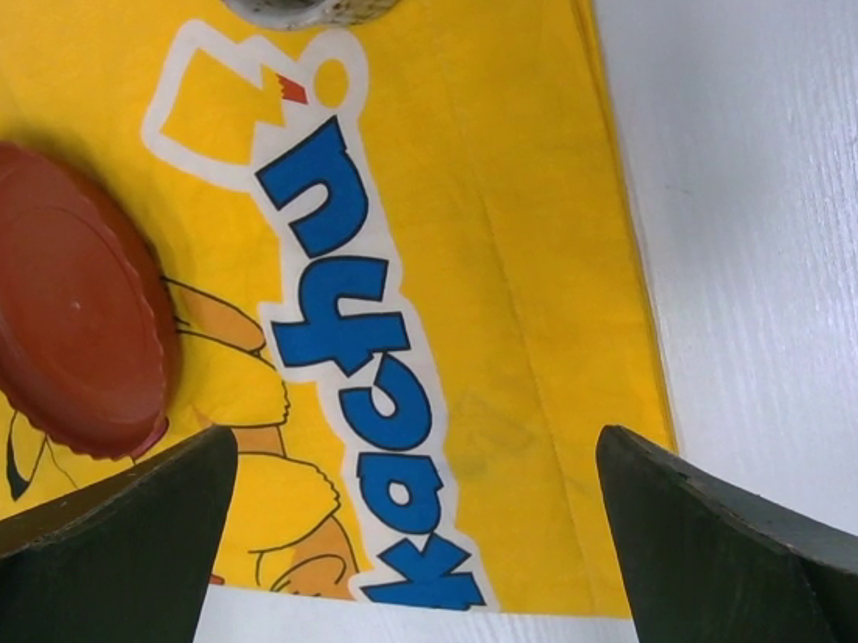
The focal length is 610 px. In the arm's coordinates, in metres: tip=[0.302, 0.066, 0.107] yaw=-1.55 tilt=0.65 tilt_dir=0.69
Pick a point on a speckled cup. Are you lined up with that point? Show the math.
Speckled cup: at (272, 2)
Where the gripper would land if it went straight down: (525, 326)
Gap right in the image ≈ -0.080 m
Gap up in the image ≈ 0.106 m
Image right, in the arm's axes = (cos(yaw), sin(yaw)) = (cos(-1.55), sin(-1.55)) = (0.021, -1.000)
Image up, in the arm's axes = (-sin(yaw), cos(yaw)) = (1.000, 0.021)
Move = gap right * image right + gap up * image up = -0.080 * (0.021, -1.000) + 0.106 * (1.000, 0.021) = (0.104, 0.082) m
Target = tip + move = (0.302, 0.066) + (0.104, 0.082) = (0.406, 0.148) m
Distance to move = sqrt(0.104^2 + 0.082^2) = 0.132 m
Lined up (within 0.02 m)? 0.132 >= 0.02, so no
